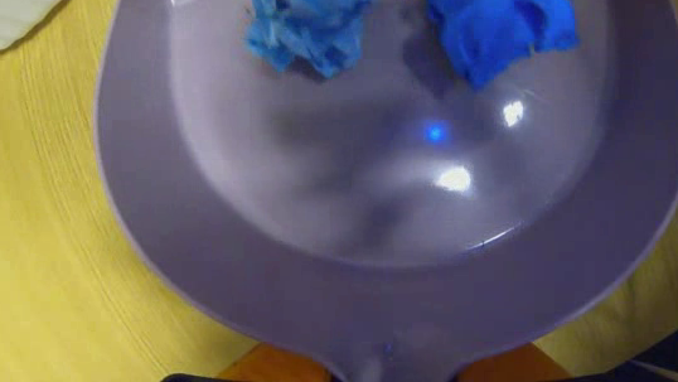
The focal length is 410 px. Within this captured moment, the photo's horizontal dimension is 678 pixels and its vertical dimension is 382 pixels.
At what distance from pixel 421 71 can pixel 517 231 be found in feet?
0.242

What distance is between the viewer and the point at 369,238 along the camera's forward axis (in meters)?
0.139

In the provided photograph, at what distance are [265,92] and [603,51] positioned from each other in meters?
0.132

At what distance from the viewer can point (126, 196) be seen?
11.8 centimetres

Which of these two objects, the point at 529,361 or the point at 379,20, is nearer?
the point at 529,361

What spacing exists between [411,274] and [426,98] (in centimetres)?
6.9

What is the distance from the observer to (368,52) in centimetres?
13.2

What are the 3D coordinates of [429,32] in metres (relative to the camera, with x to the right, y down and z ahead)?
(0.031, -0.063, 0.128)

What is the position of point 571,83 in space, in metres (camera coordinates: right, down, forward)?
(0.086, -0.044, 0.125)

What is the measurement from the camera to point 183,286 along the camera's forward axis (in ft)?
0.360

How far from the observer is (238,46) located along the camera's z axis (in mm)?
137

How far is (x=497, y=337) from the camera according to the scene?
0.098m

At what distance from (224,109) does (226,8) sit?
0.045 m

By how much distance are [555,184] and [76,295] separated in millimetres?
229

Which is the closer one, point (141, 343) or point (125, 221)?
point (125, 221)

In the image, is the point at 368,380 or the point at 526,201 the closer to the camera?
the point at 368,380

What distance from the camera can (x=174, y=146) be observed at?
0.140 m

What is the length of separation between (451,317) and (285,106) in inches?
3.83

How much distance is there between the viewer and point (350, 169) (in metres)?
0.139

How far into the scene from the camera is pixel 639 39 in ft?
0.352

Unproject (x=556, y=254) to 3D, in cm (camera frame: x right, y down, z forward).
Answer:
(7.0, 2.5, 11.5)
